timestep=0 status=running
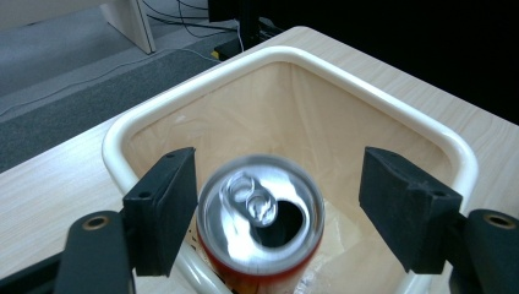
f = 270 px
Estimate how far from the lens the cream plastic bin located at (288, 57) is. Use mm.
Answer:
around 202 millimeters
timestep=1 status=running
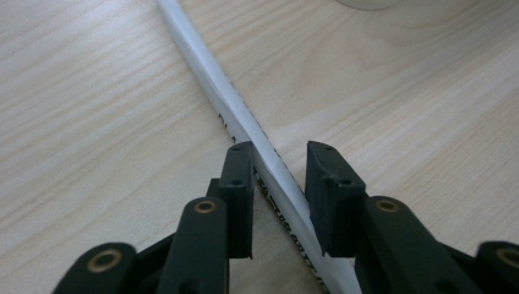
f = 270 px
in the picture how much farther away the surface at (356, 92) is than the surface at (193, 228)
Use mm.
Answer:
around 72 millimeters
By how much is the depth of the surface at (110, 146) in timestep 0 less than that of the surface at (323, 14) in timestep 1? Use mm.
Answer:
23 millimeters
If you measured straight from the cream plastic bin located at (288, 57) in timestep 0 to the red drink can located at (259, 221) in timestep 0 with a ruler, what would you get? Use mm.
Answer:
around 137 millimeters
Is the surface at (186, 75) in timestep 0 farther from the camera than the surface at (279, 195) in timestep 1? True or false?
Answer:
true
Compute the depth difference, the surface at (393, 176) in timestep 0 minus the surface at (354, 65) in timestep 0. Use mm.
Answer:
around -369 millimeters
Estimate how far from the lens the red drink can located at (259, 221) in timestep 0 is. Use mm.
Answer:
around 109 millimeters
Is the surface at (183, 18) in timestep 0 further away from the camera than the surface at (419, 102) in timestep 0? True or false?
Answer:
true
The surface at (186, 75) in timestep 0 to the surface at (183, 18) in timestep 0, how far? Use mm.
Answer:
around 652 millimeters
